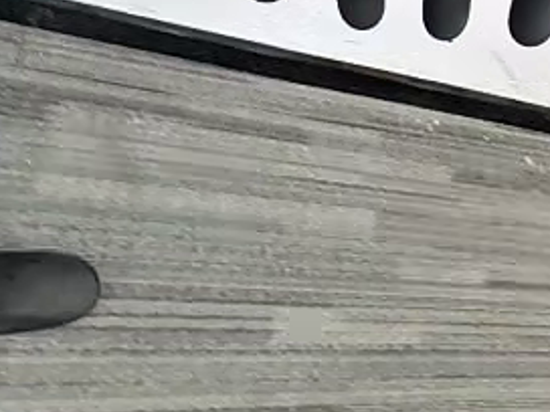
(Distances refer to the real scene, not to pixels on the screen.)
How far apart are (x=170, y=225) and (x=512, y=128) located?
0.408 metres

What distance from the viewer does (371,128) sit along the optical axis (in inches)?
26.48

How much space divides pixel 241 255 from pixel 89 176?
151 millimetres

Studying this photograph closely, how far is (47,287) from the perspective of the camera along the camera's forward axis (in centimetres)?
56.0

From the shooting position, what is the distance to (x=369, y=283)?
25.84 inches

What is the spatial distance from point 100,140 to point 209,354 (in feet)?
0.716

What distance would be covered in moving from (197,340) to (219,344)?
2.1 cm

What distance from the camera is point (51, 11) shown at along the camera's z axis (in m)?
0.588

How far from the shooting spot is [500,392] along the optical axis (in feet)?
2.244

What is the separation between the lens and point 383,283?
660 mm

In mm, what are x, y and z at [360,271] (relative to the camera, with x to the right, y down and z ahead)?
(91, 68, 656)

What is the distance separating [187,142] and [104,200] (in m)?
0.090

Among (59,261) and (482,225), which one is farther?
(482,225)

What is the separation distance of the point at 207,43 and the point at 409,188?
257 millimetres

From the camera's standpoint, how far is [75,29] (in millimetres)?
602

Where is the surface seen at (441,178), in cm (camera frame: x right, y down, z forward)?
(18.9, -3.2, 68.9)

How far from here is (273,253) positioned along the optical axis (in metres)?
0.635

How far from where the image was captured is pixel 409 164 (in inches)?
26.76

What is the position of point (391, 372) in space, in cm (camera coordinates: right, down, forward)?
(12.3, 17.4, 65.3)
